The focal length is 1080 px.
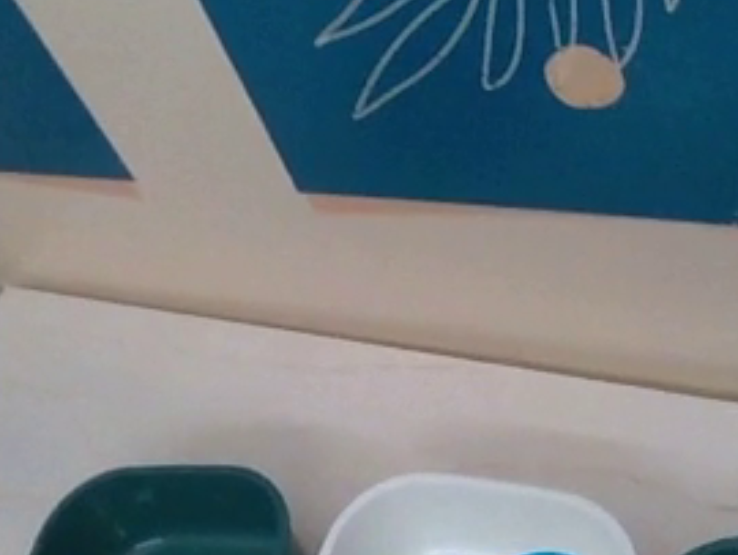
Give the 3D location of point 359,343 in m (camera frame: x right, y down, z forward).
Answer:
(-0.006, 0.045, 0.719)

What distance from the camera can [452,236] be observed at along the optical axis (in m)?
0.612

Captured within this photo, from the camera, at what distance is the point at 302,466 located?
0.668 m

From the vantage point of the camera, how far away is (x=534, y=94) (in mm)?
506

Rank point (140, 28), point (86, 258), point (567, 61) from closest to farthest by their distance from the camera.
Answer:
1. point (567, 61)
2. point (140, 28)
3. point (86, 258)

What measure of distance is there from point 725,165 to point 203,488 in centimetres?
33.3

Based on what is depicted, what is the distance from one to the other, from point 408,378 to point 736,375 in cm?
20.1

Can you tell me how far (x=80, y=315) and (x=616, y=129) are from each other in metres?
0.479

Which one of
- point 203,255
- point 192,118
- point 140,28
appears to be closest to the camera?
point 140,28

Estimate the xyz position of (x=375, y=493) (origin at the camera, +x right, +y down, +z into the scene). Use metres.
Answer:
(0.004, 0.114, 0.557)

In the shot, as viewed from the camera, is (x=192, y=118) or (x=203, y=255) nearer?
(x=192, y=118)

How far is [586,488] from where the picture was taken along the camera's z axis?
1.948 ft

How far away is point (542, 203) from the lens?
0.562 metres

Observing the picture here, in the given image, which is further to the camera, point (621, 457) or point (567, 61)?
point (621, 457)

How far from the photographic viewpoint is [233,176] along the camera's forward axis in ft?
2.140

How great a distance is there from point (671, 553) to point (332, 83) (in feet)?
0.982

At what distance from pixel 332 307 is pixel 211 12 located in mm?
233

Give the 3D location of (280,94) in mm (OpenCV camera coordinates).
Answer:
(-46, -94, 578)

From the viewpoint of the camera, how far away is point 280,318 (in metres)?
0.760

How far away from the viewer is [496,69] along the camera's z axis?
503mm

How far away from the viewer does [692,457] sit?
0.584 m

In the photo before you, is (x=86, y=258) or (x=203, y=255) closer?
(x=203, y=255)

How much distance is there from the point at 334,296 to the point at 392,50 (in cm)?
22.6
